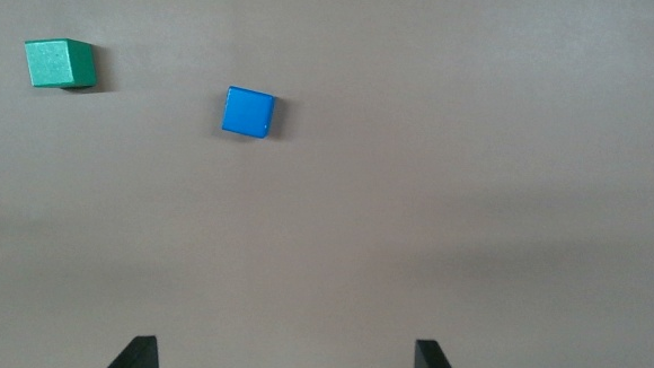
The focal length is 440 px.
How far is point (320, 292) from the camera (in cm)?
58.2
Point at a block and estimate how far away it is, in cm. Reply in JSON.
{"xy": [60, 62], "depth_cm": 48.2}
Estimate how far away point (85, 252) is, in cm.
57.5
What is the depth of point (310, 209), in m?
0.560
